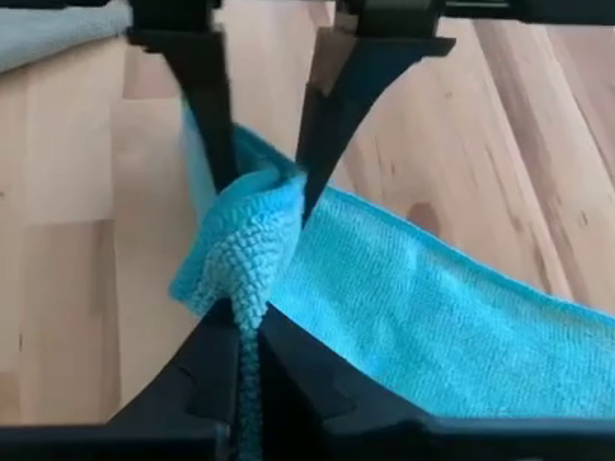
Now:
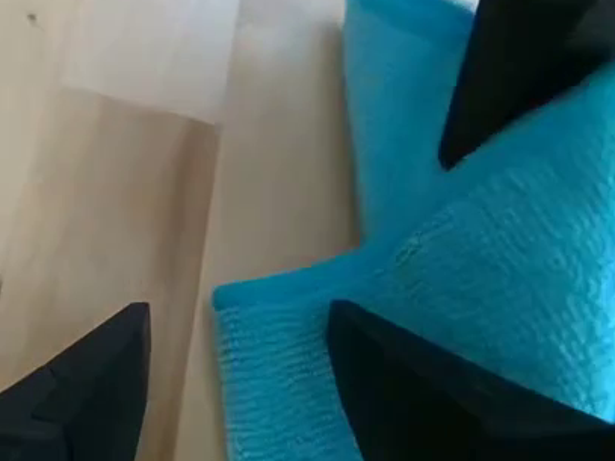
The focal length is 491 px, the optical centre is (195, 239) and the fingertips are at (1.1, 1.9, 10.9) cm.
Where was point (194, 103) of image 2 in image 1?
[97, 210]
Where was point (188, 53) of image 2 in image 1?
[88, 183]
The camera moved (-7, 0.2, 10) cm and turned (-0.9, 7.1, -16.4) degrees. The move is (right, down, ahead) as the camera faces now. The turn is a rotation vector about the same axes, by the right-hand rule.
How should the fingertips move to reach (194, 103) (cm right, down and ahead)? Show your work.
Match in image 1: (97, 210)
Lens distortion: small
Corrected for the turn = (97, 210) rotated by (0.9, -7.1, 16.4) degrees = (46, 165)
Disparity in x = 46 − 194 = -148 px
Pixels from centre = 46 − 195 = -149 px
Depth = (focal length × move right − pixels from centre × move ahead) ÷ disparity = (491 × (-7) − (-149) × 10) ÷ (-148) = (-3437 − (-1490)) ÷ (-148) = -1947 ÷ (-148) = 13.2 cm
Right of the camera = (x − centre x) × depth ÷ focal length = (194 − 195) × 13.2 ÷ 491 = 0.0 cm
Down from the camera = (y − centre y) × depth ÷ focal length = (103 − 239) × 13.2 ÷ 491 = -3.7 cm
Offset = (right, down, depth) − fingertips = (0.0, -3.7, 13.2) − (1.1, 1.9, 10.9) = (-1.1, -5.6, 2.3) cm
Is that point where the fingertips would close? no
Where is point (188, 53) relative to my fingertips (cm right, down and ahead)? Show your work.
Match in image 1: (88, 183)
Lens distortion: small
Corrected for the turn = (88, 183) rotated by (0.9, -7.1, 16.4) degrees = (45, 135)
Disparity in x = 45 − 188 = -143 px
Pixels from centre = 45 − 195 = -150 px
Depth = (focal length × move right − pixels from centre × move ahead) ÷ disparity = (491 × (-7) − (-150) × 10) ÷ (-143) = (-3437 − (-1500)) ÷ (-143) = -1937 ÷ (-143) = 13.5 cm
Right of the camera = (x − centre x) × depth ÷ focal length = (188 − 195) × 13.5 ÷ 491 = -0.2 cm
Down from the camera = (y − centre y) × depth ÷ focal length = (53 − 239) × 13.5 ÷ 491 = -5.1 cm
Offset = (right, down, depth) − fingertips = (-0.2, -5.1, 13.5) − (1.1, 1.9, 10.9) = (-1.3, -7.0, 2.6) cm
Is that point where the fingertips would close? no
